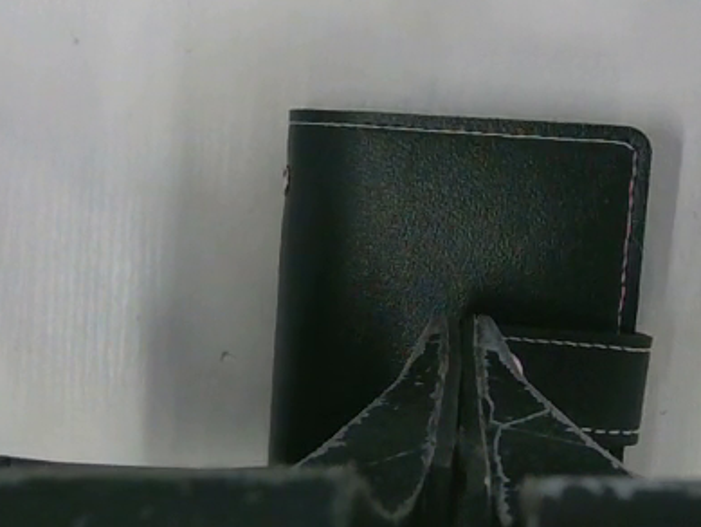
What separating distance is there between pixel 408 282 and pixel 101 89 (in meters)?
0.102

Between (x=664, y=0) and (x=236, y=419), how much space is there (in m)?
0.139

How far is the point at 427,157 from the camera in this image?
0.155m

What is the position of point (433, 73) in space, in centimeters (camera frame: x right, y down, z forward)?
(1.9, -4.2, 17.2)

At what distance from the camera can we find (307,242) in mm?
167

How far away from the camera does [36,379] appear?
226 millimetres

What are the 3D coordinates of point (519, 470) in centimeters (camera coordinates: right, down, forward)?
(1.7, 2.0, 7.6)

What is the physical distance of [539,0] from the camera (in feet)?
0.526

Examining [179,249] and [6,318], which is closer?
[179,249]

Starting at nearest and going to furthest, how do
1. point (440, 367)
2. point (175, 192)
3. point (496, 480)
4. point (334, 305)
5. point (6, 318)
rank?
point (496, 480), point (440, 367), point (334, 305), point (175, 192), point (6, 318)

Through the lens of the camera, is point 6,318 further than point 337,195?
Yes

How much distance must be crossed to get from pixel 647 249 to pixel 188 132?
4.51 inches

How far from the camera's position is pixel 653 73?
0.151 m

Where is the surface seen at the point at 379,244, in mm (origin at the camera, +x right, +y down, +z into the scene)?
(7, -4, 162)

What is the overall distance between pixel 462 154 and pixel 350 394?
0.186ft

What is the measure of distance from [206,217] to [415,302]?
2.54 inches

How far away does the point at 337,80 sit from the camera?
0.182 m

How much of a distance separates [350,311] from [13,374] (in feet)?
0.370

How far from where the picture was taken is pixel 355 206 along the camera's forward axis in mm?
162

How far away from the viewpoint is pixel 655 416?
0.156 metres

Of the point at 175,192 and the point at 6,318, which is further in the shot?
the point at 6,318

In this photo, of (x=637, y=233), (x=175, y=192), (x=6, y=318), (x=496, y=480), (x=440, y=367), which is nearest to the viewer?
(x=496, y=480)

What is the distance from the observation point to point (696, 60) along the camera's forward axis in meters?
0.148
